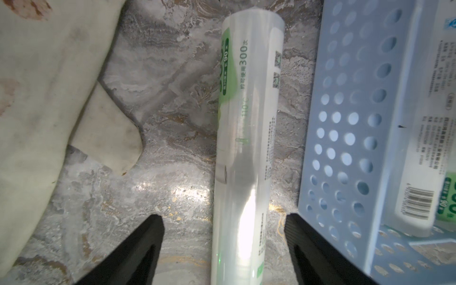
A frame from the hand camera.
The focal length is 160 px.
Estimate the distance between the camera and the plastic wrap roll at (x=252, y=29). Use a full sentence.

The picture puts the plastic wrap roll at (x=252, y=29) at a depth of 10.5 centimeters.

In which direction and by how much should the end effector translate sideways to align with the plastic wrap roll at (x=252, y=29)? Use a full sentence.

The side-to-side move that centers the gripper on the plastic wrap roll at (x=252, y=29) is 1.8 centimeters right.

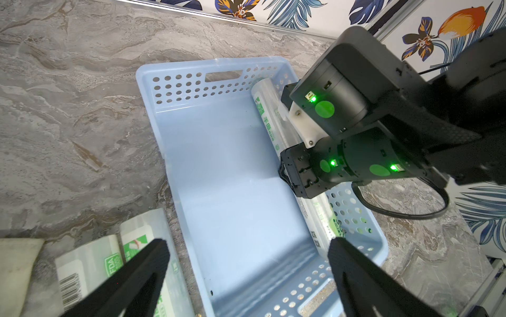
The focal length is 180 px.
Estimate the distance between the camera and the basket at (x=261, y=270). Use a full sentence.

The picture puts the basket at (x=261, y=270) at a depth of 26.1 centimeters.

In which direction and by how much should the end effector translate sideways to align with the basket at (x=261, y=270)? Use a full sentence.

The side-to-side move that centers the gripper on the basket at (x=261, y=270) is 1.7 centimeters right.

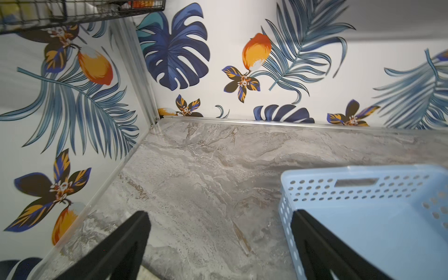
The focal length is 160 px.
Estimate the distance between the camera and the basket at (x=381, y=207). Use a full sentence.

The picture puts the basket at (x=381, y=207) at a depth of 27.9 centimeters.

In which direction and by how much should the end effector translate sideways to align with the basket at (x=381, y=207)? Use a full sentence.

The side-to-side move that centers the gripper on the basket at (x=381, y=207) is 28.7 centimeters right.

